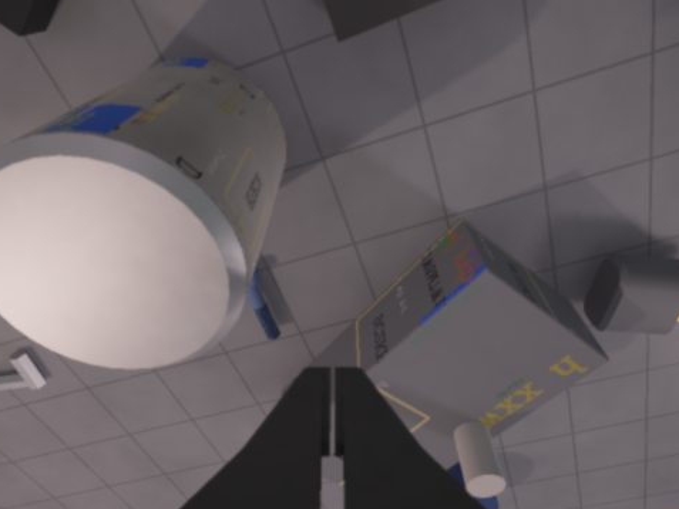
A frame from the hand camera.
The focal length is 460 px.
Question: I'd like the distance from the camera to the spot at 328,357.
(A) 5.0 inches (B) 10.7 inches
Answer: B

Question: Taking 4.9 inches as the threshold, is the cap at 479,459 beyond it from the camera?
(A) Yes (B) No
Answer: A

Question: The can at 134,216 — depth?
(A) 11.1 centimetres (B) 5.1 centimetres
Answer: A

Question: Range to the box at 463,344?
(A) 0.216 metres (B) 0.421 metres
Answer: A

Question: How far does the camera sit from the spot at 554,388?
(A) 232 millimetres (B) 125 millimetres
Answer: A

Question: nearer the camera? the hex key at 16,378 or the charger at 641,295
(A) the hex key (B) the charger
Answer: B

